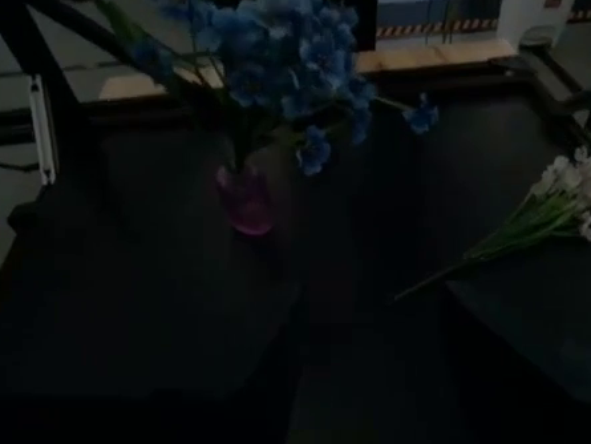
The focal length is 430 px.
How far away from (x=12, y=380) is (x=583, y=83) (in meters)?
2.67

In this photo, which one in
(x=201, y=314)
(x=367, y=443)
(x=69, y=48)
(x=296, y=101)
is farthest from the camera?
(x=69, y=48)

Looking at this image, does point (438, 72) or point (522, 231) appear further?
point (438, 72)

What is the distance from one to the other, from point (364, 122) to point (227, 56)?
0.12 meters

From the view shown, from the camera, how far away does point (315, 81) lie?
0.28 m

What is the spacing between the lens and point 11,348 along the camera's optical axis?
0.45m

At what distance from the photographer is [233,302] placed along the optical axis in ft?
1.50

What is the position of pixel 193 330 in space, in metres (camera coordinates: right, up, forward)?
(-0.101, -0.108, 0.441)

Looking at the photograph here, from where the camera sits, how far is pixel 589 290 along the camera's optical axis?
414 millimetres

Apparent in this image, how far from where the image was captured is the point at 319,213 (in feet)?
1.76

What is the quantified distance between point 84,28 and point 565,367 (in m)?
0.68

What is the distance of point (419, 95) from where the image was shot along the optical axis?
67.9 centimetres

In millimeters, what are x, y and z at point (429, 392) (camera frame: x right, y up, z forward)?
(118, -150, 368)

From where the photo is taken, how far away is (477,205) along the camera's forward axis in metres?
0.51

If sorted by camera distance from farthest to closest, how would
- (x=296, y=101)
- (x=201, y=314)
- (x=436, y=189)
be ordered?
(x=436, y=189) > (x=201, y=314) > (x=296, y=101)

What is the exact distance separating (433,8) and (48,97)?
9.800 feet

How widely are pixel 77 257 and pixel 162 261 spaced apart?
104mm

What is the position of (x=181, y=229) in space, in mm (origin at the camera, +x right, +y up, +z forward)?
(-138, -9, 542)

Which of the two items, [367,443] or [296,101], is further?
[367,443]

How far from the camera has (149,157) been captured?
65.2cm

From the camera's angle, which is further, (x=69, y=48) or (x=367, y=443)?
(x=69, y=48)

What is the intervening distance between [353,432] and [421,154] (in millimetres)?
381

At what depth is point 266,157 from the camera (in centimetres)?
62.4
